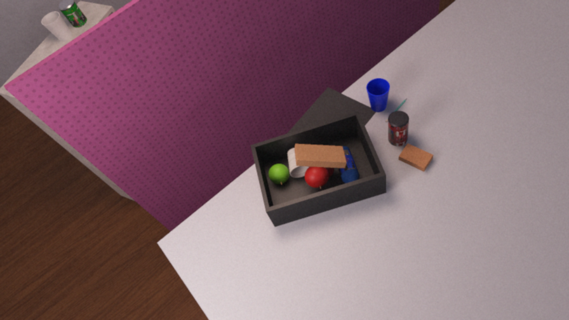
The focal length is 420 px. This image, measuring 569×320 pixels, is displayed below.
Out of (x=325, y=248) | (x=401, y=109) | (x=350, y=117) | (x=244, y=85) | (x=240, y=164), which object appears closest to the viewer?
(x=325, y=248)

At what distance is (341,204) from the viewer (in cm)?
136.6

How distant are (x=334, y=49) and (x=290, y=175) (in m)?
0.823

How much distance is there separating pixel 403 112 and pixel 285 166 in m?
0.426

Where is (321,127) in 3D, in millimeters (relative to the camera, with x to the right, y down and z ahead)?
(123, -108, 1419)

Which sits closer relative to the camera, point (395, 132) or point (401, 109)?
point (395, 132)

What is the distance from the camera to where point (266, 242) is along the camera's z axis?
4.484 feet

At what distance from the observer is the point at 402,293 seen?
120.1 cm

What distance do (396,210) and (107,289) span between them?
5.897 feet

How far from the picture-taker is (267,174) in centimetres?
149.5

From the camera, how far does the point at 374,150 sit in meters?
1.322

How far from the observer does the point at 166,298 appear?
2276 millimetres

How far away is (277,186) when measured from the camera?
1461mm

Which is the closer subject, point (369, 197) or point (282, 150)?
point (369, 197)

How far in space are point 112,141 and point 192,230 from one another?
434 mm

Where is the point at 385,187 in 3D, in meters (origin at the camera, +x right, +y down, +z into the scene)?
(0.319, 0.087, 1.336)

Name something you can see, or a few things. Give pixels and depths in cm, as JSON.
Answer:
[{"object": "box", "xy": [415, 157], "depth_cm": 138.5}, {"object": "can", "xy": [398, 128], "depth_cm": 135.5}, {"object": "cup", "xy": [378, 89], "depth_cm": 152.1}]

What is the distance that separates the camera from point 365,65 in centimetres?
227.5
